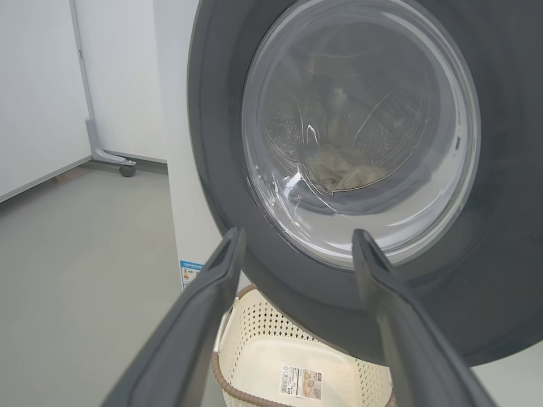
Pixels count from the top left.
Estimate the distance from the camera to the spot at pixel (47, 187).
1: 79.2 centimetres
2: 117.3 centimetres
Answer:
2
I'd like to know which is nearer the camera: the spot at pixel (284, 350) or the spot at pixel (135, 53).
1: the spot at pixel (135, 53)
2: the spot at pixel (284, 350)
Answer:
2
Checking: how far is the spot at pixel (115, 357) from my camera right now?
1: 121.5 centimetres
2: 58.0 centimetres
3: 531.8 centimetres
4: 254.1 centimetres
Answer:
2
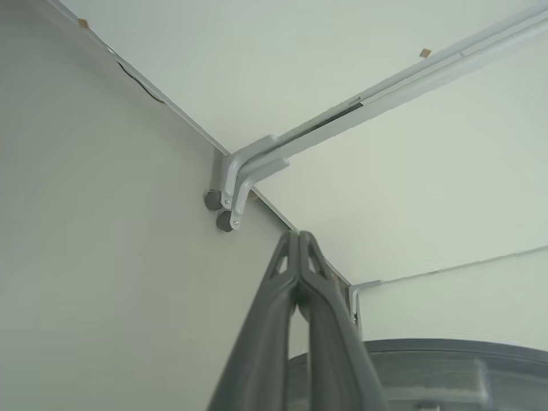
Estimate the distance from the camera to the spot at pixel (137, 390).
1: 88.4 centimetres
2: 53.2 centimetres
Answer:
2
I'd like to know which is nearer the camera: the spot at pixel (28, 342) or the spot at pixel (222, 225).
1: the spot at pixel (28, 342)
2: the spot at pixel (222, 225)
Answer:
1
Checking: how far is the spot at pixel (406, 282) from my camera right now?
1: 128.3 centimetres
2: 78.4 centimetres
Answer:
1
